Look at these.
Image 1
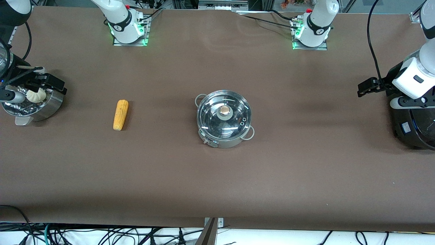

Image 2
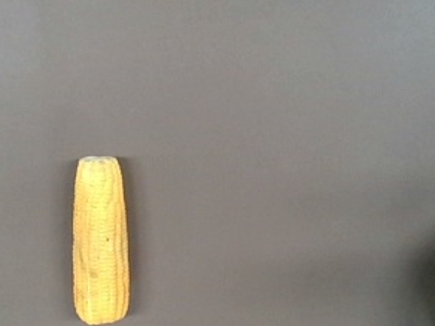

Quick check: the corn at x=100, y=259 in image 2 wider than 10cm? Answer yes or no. no
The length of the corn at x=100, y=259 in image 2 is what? 15.3cm
